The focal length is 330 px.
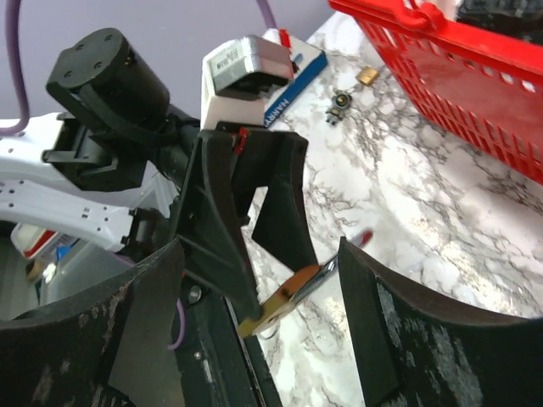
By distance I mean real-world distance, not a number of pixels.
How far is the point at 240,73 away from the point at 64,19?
0.54m

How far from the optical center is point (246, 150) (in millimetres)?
240

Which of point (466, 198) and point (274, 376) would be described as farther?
point (274, 376)

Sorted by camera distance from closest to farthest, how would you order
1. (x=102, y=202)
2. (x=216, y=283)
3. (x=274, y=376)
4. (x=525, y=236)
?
1. (x=216, y=283)
2. (x=525, y=236)
3. (x=274, y=376)
4. (x=102, y=202)

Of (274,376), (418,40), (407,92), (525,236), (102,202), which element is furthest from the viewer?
(102,202)

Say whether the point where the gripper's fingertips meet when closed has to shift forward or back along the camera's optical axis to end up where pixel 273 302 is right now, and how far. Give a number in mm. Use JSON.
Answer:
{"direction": "forward", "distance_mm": 62}

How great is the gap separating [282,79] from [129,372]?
0.18 metres

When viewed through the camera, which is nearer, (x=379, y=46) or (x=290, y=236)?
(x=290, y=236)

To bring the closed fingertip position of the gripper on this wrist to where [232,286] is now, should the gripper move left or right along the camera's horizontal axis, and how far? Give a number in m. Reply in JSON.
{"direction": "left", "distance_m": 0.020}

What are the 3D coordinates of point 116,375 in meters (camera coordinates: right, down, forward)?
(-0.040, 0.043, 0.084)

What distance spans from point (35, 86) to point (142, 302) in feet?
2.23

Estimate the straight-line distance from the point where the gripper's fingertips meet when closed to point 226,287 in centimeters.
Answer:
8.1

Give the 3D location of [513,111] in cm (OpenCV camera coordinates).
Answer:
(18.7, -7.3, 25.6)

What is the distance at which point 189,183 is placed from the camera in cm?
21.1

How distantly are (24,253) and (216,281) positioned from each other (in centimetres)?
211.7

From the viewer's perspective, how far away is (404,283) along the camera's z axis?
0.308ft

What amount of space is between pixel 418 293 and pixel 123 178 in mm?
282

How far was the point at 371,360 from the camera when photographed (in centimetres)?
9.8

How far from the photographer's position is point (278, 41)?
0.707 feet

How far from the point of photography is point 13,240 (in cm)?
192.9

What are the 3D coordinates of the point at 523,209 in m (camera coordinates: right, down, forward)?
(0.272, 0.004, 0.358)

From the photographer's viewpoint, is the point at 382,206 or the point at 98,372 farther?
the point at 382,206

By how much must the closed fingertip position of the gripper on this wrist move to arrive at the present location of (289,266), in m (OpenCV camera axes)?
(0.019, 0.030, 0.119)

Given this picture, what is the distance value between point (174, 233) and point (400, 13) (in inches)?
8.89

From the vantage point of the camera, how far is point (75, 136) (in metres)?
0.31

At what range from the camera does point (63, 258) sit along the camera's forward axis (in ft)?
3.10

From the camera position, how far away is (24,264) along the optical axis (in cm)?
253.8
